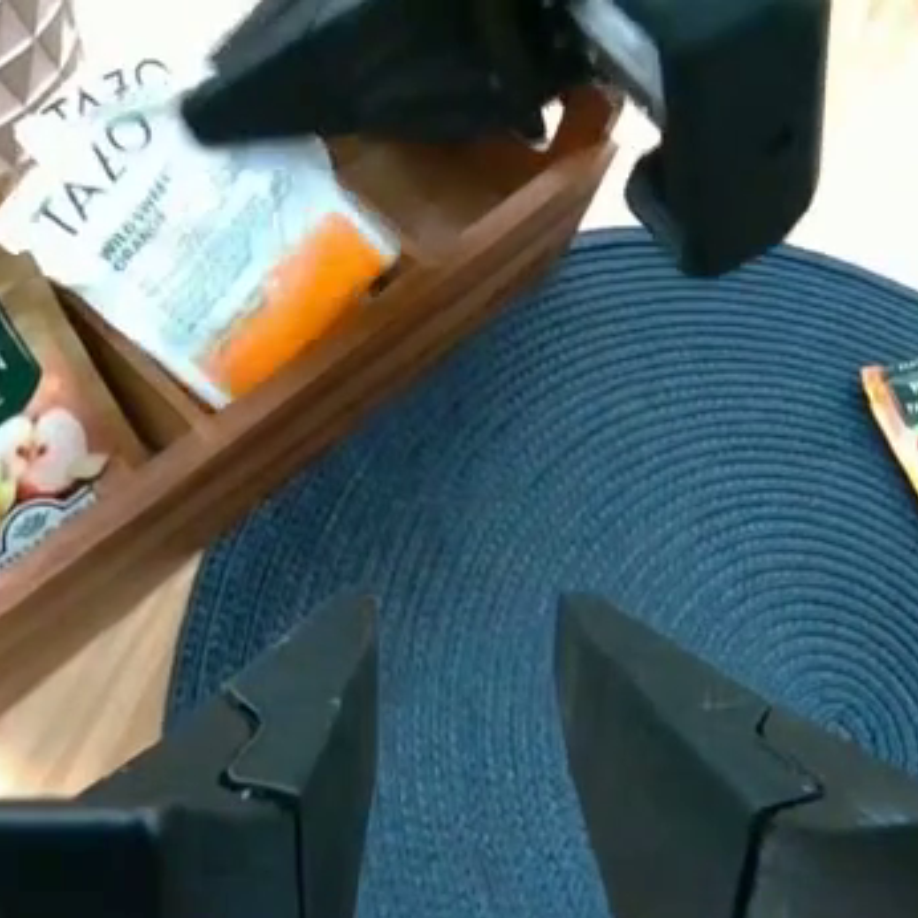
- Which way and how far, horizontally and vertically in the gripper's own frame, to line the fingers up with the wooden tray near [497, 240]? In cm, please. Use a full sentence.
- Aligning the claw with the wooden tray near [497, 240] in the tool frame takes 1.5 cm right and 3.7 cm up.
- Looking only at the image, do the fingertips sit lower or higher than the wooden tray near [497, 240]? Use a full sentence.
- In the image, the fingertips appear lower than the wooden tray near [497, 240].
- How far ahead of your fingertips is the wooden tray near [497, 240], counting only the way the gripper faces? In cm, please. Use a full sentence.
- In the pointing direction, the distance still to close between the jaws and the wooden tray near [497, 240] is 15.7 cm.
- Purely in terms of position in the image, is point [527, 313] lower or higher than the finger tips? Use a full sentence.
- In the image, point [527, 313] appears higher than the finger tips.
